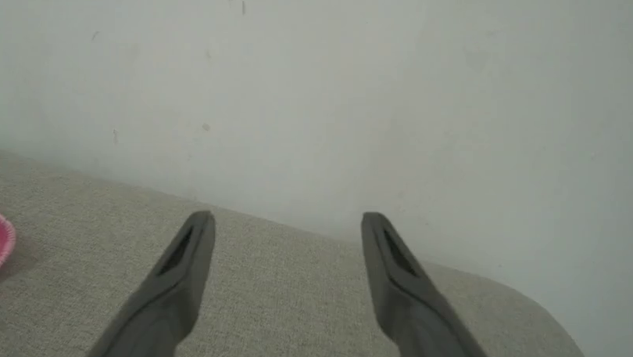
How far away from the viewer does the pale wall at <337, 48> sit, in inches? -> approximately 17.2 in
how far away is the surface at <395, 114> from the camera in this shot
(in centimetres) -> approximately 46.6 cm
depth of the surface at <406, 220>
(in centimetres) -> approximately 53.2 cm
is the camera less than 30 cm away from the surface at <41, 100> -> no
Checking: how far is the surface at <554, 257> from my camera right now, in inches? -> approximately 21.2 in
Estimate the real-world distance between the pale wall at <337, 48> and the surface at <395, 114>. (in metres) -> approximately 0.103 m
